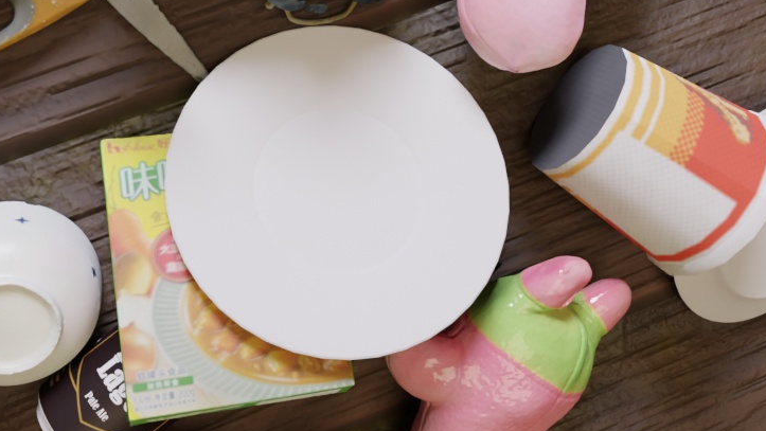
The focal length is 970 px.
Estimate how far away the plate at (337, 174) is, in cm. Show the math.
Endpoints: (165, 193), (510, 193)
Actual size ≈ 20.8 cm
Apparent size = 510 − 165 = 345 px
Distance from the camera = focal length × actual size ÷ apparent size = 970 × 20.8 ÷ 345 = 58.5 cm
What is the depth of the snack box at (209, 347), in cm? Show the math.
Endpoints: (169, 134), (200, 414)
Actual size ≈ 16.9 cm
Apparent size = √((200 − 169)² + (414 − 134)²) = 282 px
Distance from the camera = focal length × actual size ÷ apparent size = 970 × 16.9 ÷ 282 = 58.1 cm
